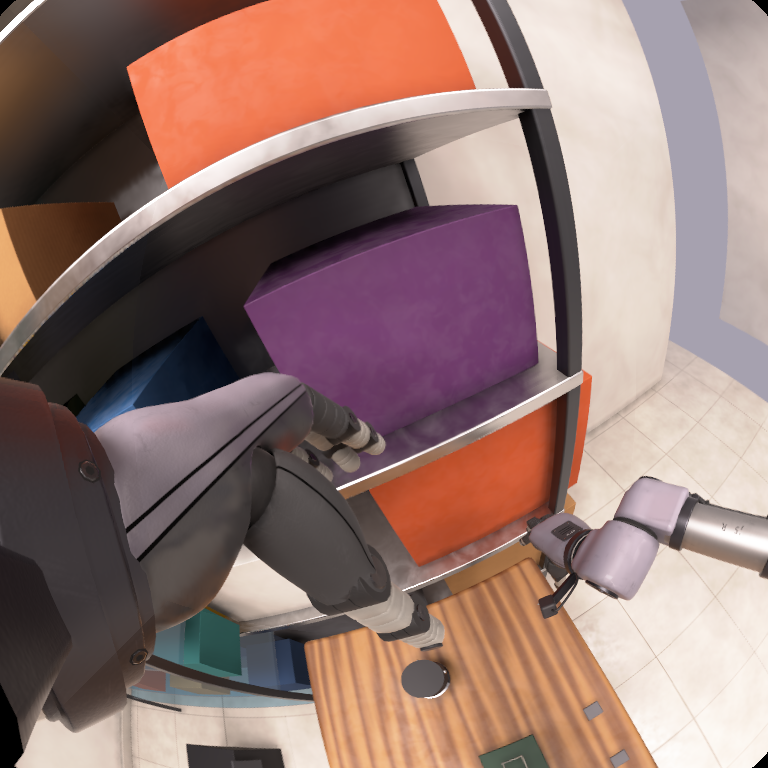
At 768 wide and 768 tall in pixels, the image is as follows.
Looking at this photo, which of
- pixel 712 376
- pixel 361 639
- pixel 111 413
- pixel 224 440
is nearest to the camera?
pixel 224 440

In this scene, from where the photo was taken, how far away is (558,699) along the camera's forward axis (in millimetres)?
301

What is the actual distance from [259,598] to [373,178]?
3.702ft

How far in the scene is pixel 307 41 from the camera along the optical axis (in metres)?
0.21

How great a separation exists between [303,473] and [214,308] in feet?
2.84

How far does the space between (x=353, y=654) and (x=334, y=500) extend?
0.68 m

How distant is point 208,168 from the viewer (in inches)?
8.76

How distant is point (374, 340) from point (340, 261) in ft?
0.38

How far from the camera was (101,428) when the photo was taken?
0.158 feet

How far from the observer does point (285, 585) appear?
2.082 feet

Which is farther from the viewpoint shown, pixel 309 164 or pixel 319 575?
pixel 309 164

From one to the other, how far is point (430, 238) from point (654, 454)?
6.195ft

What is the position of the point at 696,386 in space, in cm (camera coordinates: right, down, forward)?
(224.6, 1.8, 152.5)

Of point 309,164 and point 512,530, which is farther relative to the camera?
point 512,530

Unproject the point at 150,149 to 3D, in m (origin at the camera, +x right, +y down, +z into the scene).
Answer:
(-0.607, -0.609, 0.514)

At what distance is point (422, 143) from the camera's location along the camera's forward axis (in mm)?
437

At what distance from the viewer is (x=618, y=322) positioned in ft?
4.35

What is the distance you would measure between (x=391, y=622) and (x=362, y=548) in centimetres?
3.6

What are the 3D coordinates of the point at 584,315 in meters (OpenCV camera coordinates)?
(0.912, -0.312, 1.241)

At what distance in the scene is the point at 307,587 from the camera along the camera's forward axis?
2.93 inches

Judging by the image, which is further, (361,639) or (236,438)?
(361,639)

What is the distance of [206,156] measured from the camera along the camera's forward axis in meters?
0.26

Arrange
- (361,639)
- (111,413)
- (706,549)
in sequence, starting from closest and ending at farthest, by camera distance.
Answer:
(706,549) → (111,413) → (361,639)
